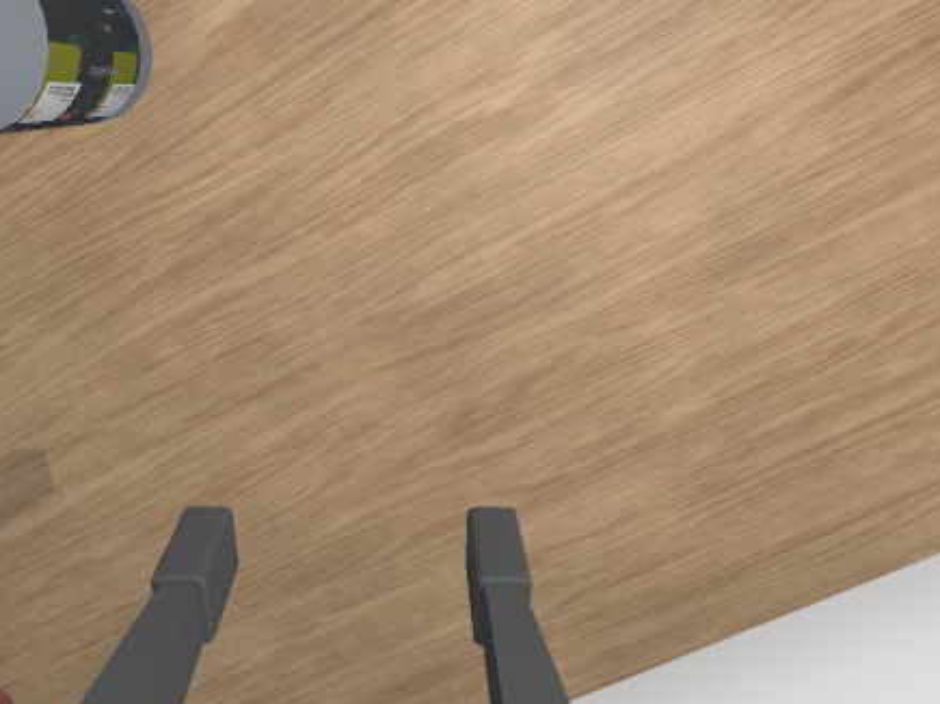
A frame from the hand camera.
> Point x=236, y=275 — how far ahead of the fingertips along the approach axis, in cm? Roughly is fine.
22 centimeters
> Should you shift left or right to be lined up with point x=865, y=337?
Right
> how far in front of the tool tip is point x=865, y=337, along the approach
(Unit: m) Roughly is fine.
0.22 meters
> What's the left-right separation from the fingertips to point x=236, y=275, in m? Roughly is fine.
Left by 0.07 meters
